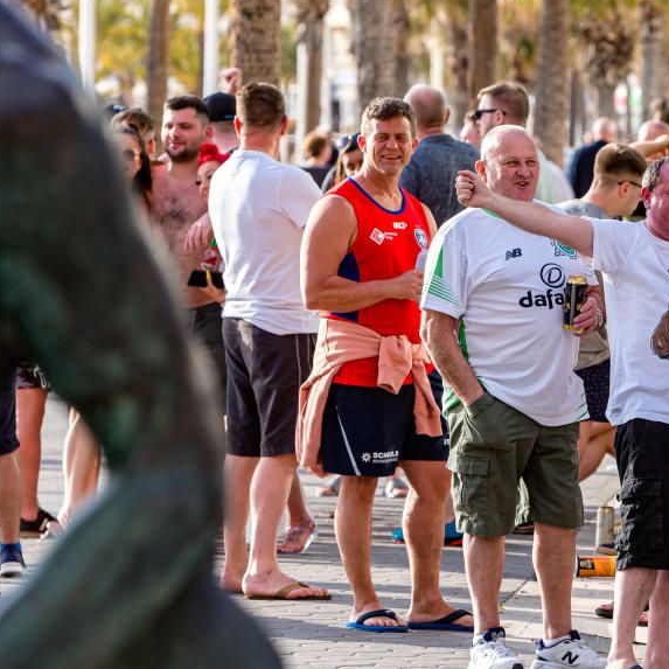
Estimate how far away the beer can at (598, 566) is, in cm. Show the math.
Endpoints: (576, 566), (615, 566)
Physical span ≈ 19.1 cm
Span in pixels = 615 - 576 = 39 px
Focal length ≈ 3520 px
Distance = focal length * physical span / span in pixels = 3520 * 19.1 / 39 = 1723.9 cm
